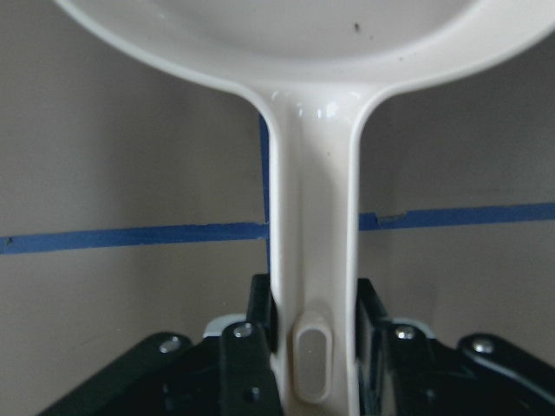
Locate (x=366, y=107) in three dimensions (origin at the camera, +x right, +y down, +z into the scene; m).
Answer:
(0.030, -0.035, 0.143)

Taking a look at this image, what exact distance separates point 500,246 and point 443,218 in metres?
0.036

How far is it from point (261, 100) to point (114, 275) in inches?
5.03

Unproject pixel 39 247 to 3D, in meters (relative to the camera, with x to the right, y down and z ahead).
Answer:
(-0.124, 0.021, 0.205)

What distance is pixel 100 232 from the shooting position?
0.205 m

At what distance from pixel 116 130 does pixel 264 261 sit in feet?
0.322

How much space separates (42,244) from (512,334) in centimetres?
26.0

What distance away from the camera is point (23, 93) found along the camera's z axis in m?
0.189

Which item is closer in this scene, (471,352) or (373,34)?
(471,352)

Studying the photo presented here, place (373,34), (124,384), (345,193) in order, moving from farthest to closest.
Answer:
(373,34) → (345,193) → (124,384)

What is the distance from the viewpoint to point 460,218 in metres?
0.211

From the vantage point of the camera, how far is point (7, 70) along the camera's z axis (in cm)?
18.7

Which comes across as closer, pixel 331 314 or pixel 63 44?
pixel 331 314

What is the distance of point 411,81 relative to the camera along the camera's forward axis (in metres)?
0.151

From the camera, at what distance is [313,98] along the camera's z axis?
149mm

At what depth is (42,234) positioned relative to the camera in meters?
0.204

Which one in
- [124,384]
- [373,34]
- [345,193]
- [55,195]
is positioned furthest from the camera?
[55,195]

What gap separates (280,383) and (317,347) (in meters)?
0.019

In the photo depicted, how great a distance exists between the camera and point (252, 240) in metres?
0.208

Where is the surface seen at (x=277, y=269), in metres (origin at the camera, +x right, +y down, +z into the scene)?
(-0.002, 0.023, 0.148)

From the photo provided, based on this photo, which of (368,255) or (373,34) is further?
(368,255)

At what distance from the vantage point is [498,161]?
206mm

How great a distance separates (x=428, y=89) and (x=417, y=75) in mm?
48
